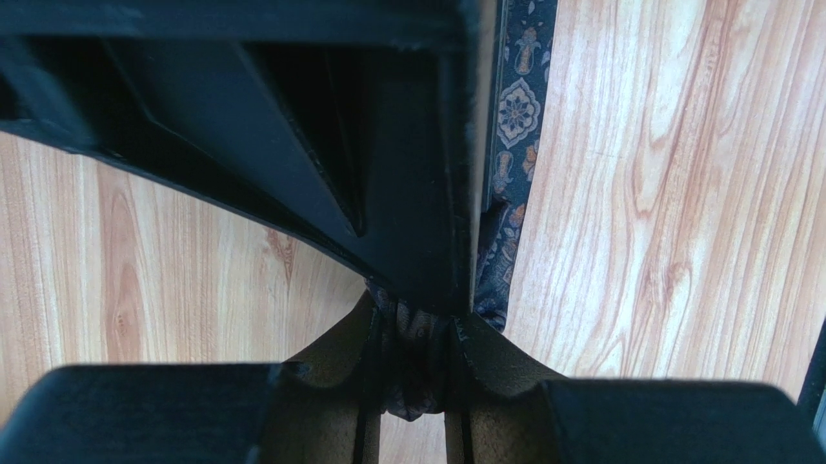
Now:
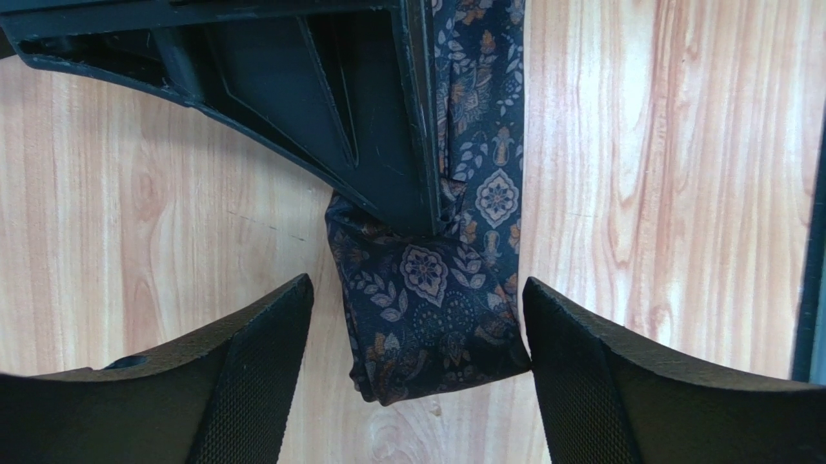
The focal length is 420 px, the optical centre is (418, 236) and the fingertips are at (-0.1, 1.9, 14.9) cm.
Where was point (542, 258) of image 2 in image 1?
[553, 200]
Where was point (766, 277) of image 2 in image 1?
[806, 241]
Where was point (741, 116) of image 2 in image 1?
[811, 47]
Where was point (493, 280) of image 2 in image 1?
[498, 208]
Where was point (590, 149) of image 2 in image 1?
[623, 77]
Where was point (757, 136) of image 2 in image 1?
[824, 75]
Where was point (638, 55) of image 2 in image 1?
out of view
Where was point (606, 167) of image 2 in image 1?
[639, 101]
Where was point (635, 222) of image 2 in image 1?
[665, 166]
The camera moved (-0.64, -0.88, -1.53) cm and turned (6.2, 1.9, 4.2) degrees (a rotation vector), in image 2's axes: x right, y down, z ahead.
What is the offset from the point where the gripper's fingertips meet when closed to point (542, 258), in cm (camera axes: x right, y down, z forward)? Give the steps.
Match in image 1: (553, 200)
Lens distortion: small
Corrected for the turn = (553, 200) rotated by (-6.2, -1.9, -4.2) degrees = (536, 236)
Parallax in y = 236 − 258 = -22 px
Pixels from centre = 236 − 236 = 0 px
Depth = (focal length × move down − pixels from centre × move ahead) / parallax = (420 × (-0.88) − 0 × (-1.53)) / (-22) = (-369.6 − 0) / (-22) = -369.6 / (-22) = 16.8 cm
Right of the camera = (x − centre x) × depth / focal length = (542 − 418) × 16.8 / 420 = 5.0 cm
Down from the camera = (y − centre y) × depth / focal length = (258 − 236) × 16.8 / 420 = 0.9 cm
From the fingertips = (right, down, depth) − fingertips = (5.0, 0.9, 16.8) − (-0.1, 1.9, 14.9) = (5.1, -1.0, 1.9) cm
Between the fingers? no
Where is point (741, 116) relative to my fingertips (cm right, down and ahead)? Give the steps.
Match in image 1: (811, 47)
Lens distortion: small
Corrected for the turn = (811, 47) rotated by (-6.2, -1.9, -4.2) degrees = (757, 78)
Parallax in y = 78 − 116 = -38 px
Pixels from centre = 78 − 236 = -158 px
Depth = (focal length × move down − pixels from centre × move ahead) / parallax = (420 × (-0.88) − (-158) × (-1.53)) / (-38) = (-369.6 − 241.74) / (-38) = -611.34 / (-38) = 16.1 cm
Right of the camera ≈ 12.6 cm
Down from the camera ≈ -4.7 cm
From the fingertips = (right, down, depth) − fingertips = (12.6, -4.7, 16.1) − (-0.1, 1.9, 14.9) = (12.7, -6.6, 1.2) cm
Between the fingers? no
